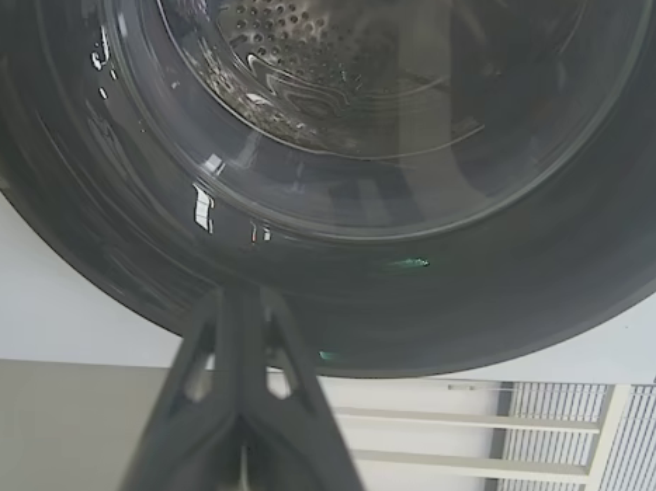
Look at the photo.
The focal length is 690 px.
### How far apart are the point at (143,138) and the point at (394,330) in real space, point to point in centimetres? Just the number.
20.0

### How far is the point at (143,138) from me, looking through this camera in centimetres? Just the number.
40.7

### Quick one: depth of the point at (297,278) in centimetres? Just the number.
44.9

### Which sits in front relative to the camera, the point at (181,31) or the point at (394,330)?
point at (181,31)

